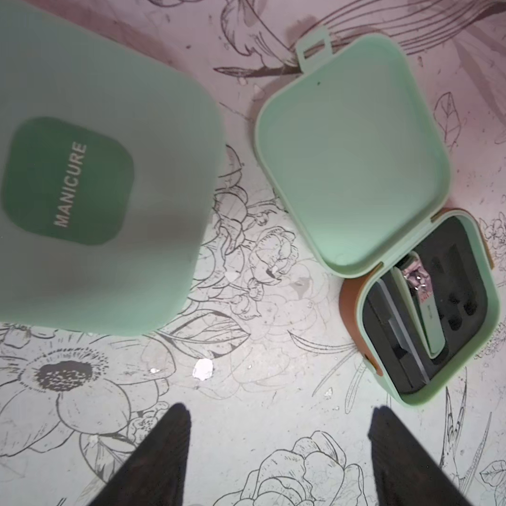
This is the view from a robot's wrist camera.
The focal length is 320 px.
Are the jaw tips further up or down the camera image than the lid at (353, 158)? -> down
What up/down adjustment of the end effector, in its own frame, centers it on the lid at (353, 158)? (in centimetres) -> 4.5 up
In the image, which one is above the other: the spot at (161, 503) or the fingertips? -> the fingertips
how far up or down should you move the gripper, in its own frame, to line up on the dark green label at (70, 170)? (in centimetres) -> 5.8 up
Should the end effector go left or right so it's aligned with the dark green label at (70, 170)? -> left
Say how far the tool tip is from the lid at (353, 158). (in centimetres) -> 14.4
